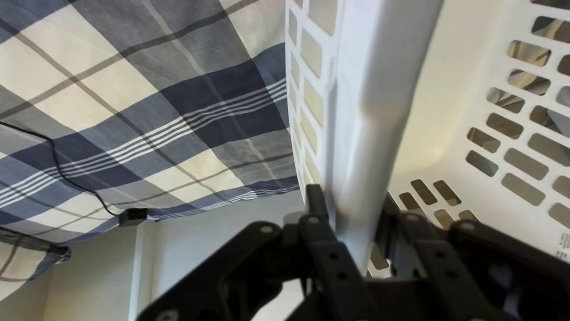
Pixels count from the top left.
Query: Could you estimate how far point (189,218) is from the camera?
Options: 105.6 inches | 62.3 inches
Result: 62.3 inches
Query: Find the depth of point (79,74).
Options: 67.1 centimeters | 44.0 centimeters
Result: 44.0 centimeters
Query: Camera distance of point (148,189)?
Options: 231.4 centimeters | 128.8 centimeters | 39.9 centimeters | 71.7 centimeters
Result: 71.7 centimeters
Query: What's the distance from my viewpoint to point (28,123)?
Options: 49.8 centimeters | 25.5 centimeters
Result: 49.8 centimeters
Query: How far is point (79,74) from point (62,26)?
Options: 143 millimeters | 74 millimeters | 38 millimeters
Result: 74 millimeters
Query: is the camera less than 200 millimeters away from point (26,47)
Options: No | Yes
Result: No
